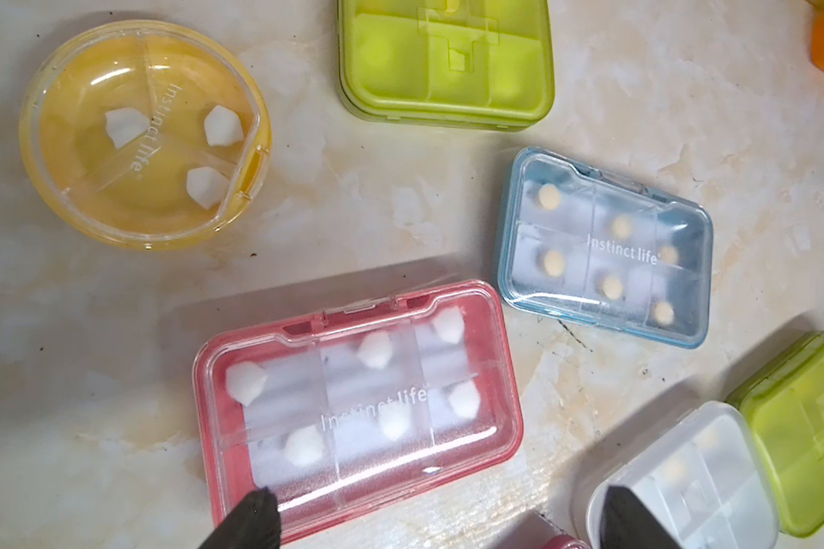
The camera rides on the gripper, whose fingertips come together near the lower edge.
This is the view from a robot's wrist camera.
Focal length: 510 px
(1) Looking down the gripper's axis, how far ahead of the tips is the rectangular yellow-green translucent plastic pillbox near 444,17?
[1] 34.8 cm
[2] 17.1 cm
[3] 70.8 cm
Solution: 2
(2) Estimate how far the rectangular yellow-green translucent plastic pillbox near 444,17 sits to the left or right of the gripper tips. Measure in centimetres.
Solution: right: 0.7 cm
